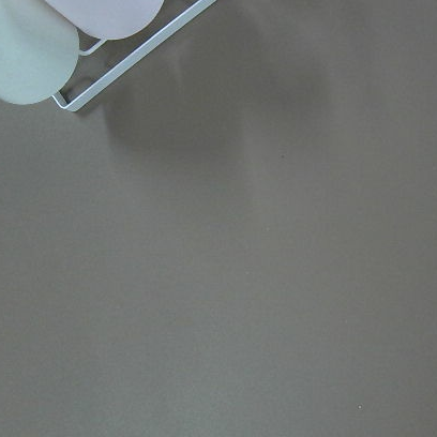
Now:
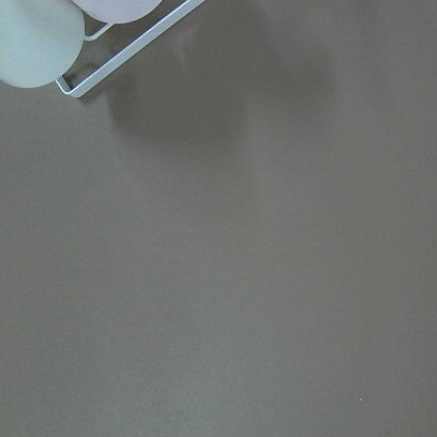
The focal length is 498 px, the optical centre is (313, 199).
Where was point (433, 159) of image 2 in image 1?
[426, 166]
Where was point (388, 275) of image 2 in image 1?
[384, 283]
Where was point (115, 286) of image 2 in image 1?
[113, 297]
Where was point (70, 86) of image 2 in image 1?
[66, 100]
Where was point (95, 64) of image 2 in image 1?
[91, 78]
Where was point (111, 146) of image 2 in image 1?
[108, 158]
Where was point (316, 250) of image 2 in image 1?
[312, 258]
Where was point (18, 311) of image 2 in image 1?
[18, 323]
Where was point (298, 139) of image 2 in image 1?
[292, 149]
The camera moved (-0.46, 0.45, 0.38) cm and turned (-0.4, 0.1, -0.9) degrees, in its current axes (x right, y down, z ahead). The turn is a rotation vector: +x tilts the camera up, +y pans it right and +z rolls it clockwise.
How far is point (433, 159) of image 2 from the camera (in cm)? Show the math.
Match in image 1: (426, 166)
Lens distortion: small
Without the rotation = (426, 166) rotated by (0.4, -0.1, 0.9) degrees = (426, 164)
Disparity in x = 426 - 433 = -7 px, too small to triangulate
Estimated depth ≈ 38.6 cm
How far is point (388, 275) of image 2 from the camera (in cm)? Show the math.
Match in image 1: (384, 283)
Lens distortion: small
Without the rotation = (384, 283) rotated by (0.4, -0.1, 0.9) degrees = (382, 281)
Disparity in x = 382 - 388 = -6 px, too small to triangulate
Estimated depth ≈ 39.0 cm
